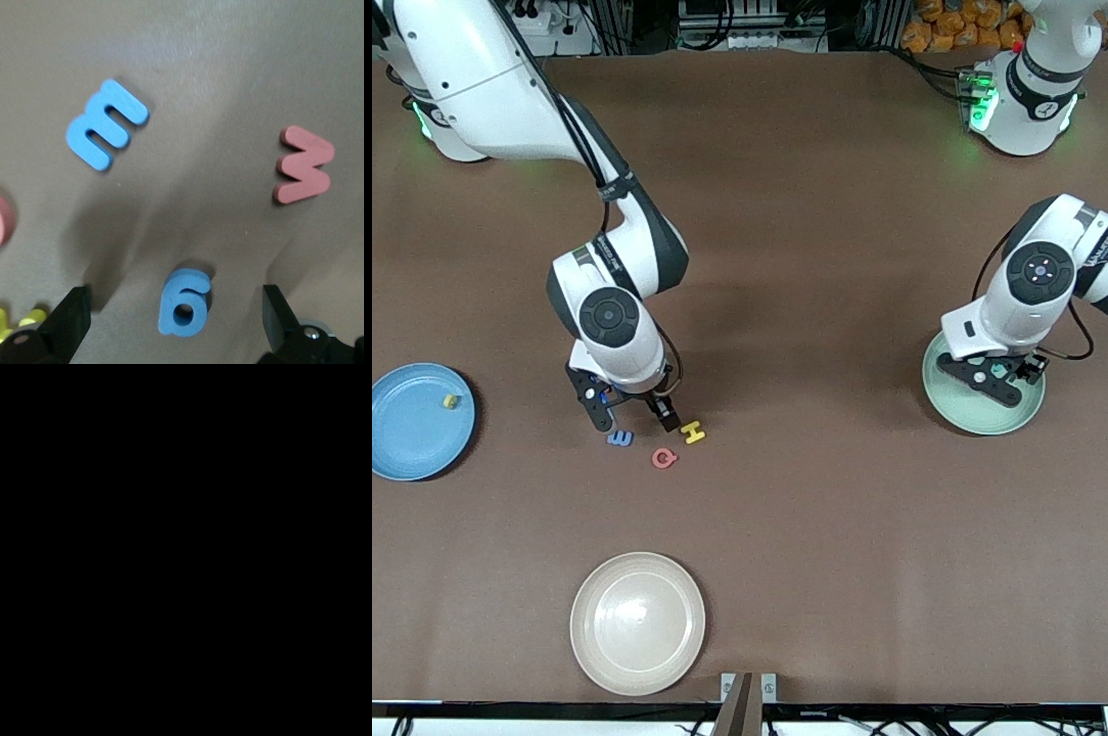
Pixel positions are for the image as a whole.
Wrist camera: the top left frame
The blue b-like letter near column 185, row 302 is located 1.9cm from the end effector's fingertips.
